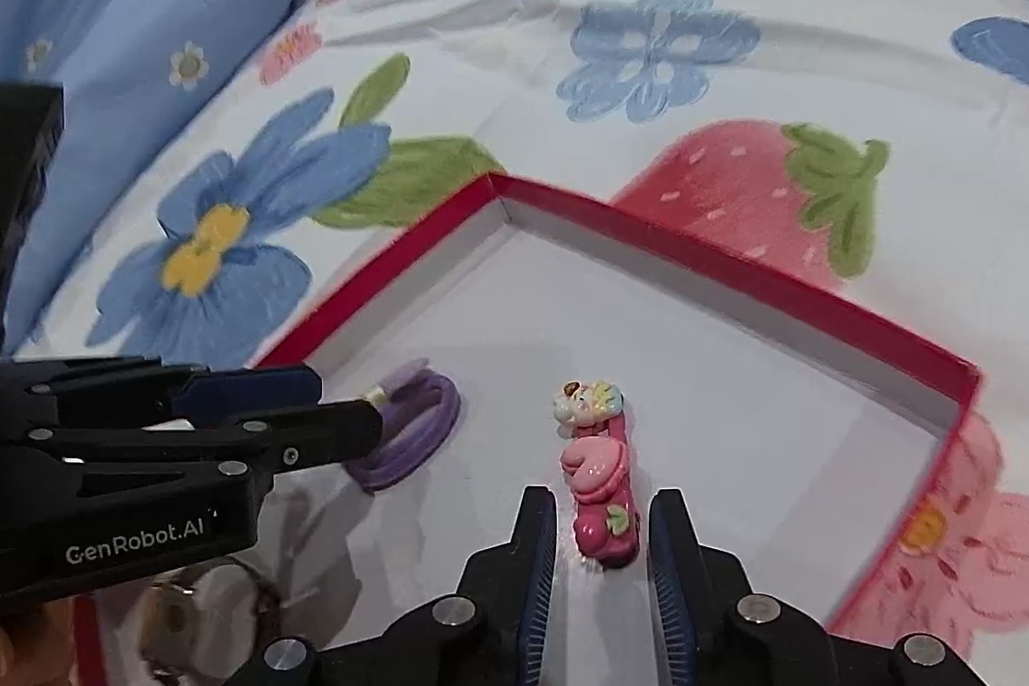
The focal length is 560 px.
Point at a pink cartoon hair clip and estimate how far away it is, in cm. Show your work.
Position in the image: (598, 459)
Endpoints: (565, 478), (629, 469)
Span in pixels = sqrt((629 - 565)^2 + (478 - 469)^2) = 65 px
Physical span ≈ 1.7 cm
Depth = focal length * physical span / span in pixels = 560 * 1.7 / 65 = 14.6 cm
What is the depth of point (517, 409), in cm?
18.4
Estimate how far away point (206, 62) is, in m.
0.413
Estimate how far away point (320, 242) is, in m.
0.262
